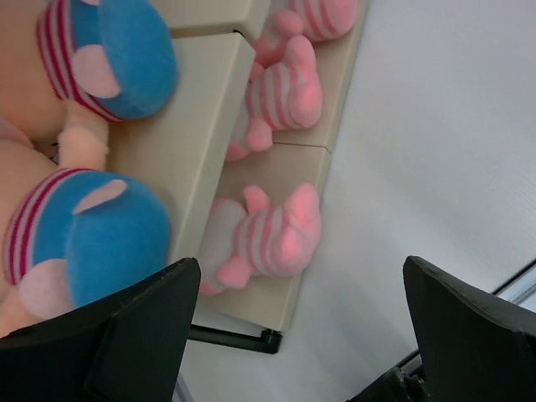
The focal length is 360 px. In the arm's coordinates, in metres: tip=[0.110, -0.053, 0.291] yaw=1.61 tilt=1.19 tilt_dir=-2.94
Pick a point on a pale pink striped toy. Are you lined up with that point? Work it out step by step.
Pale pink striped toy: pixel (257, 239)
Going straight down, the gripper lands at: (395, 303)
Gap right in the picture ~ -0.121 m
Gap up in the picture ~ 0.063 m
Picture right, in the arm's axes = (cos(yaw), sin(yaw)) = (cos(1.61), sin(1.61)) = (-0.039, 0.999)
Picture up, in the arm's axes = (-sin(yaw), cos(yaw)) = (-0.999, -0.039)
Move = gap right * picture right + gap up * picture up = -0.121 * (-0.039, 0.999) + 0.063 * (-0.999, -0.039) = (-0.058, -0.123) m
Target = tip + move = (0.110, -0.053) + (-0.058, -0.123) = (0.052, -0.176) m
Length of the move = sqrt((-0.058)**2 + (-0.123)**2) = 0.136 m
Lined up (within 0.02 m)? 0.136 >= 0.02, so no
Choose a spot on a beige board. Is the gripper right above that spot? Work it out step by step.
Beige board: pixel (267, 302)
Going straight down, the gripper lands at: (395, 303)
Gap right in the picture ~ -0.143 m
Gap up in the picture ~ 0.003 m
Picture right, in the arm's axes = (cos(yaw), sin(yaw)) = (cos(1.61), sin(1.61)) = (-0.039, 0.999)
Picture up, in the arm's axes = (-sin(yaw), cos(yaw)) = (-0.999, -0.039)
Move = gap right * picture right + gap up * picture up = -0.143 * (-0.039, 0.999) + 0.003 * (-0.999, -0.039) = (0.003, -0.143) m
Target = tip + move = (0.110, -0.053) + (0.003, -0.143) = (0.113, -0.196) m
Length of the move = sqrt(0.003**2 + (-0.143)**2) = 0.143 m
Lined up (within 0.02 m)? 0.143 >= 0.02, so no
